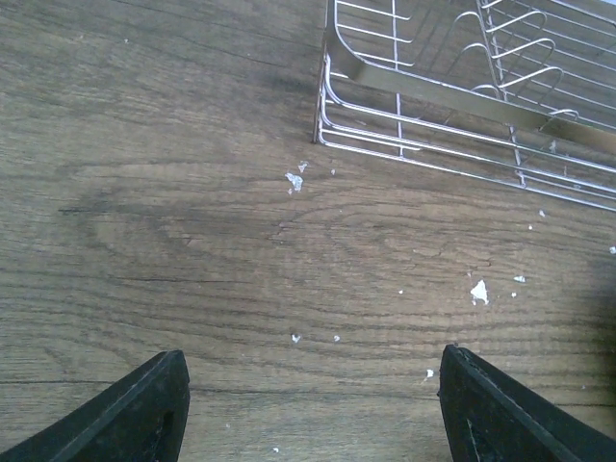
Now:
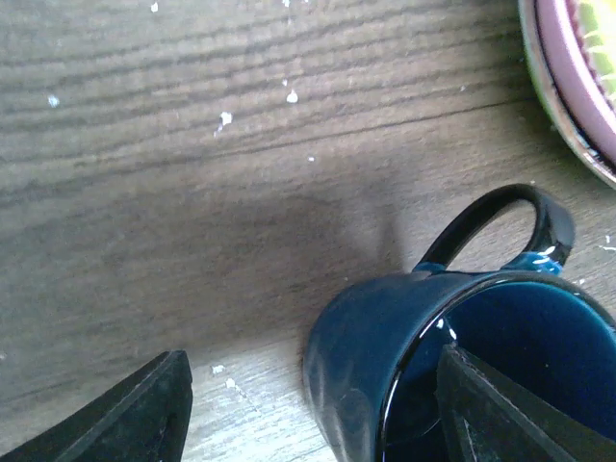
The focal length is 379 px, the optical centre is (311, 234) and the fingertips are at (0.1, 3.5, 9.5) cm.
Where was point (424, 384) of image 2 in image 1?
out of view
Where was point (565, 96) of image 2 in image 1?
out of view
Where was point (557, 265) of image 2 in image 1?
out of view
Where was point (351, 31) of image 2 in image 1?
[511, 329]
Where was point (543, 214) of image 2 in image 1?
out of view
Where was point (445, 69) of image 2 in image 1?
[571, 369]
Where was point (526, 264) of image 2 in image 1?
out of view
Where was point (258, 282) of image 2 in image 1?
out of view
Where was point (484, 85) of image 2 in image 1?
[599, 388]
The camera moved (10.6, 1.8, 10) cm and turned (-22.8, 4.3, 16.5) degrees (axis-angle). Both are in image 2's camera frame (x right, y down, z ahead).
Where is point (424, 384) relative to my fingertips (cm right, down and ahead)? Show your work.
In image 1: out of view, so can't triangulate
Depth by eye ≈ 17.1 cm
Right of the camera = (x - centre x) * depth / focal length = (424 - 311) * 17.1 / 379 = 5.1 cm
Down from the camera = (y - centre y) * depth / focal length = (384 - 234) * 17.1 / 379 = 6.8 cm
Offset = (right, down, depth) - fingertips = (5.1, 6.8, 17.1) - (0.1, 3.5, 9.5) = (5.0, 3.3, 7.6) cm
If I closed now, would that point be between the fingertips? no
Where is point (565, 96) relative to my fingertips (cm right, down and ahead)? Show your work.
In image 1: out of view, so can't triangulate
Depth by eye ≈ 17.0 cm
Right of the camera ≈ 11.6 cm
Down from the camera ≈ -6.3 cm
Offset = (right, down, depth) - fingertips = (11.6, -6.3, 17.0) - (0.1, 3.5, 9.5) = (11.5, -9.8, 7.5) cm
If I closed now, would that point be between the fingertips? no
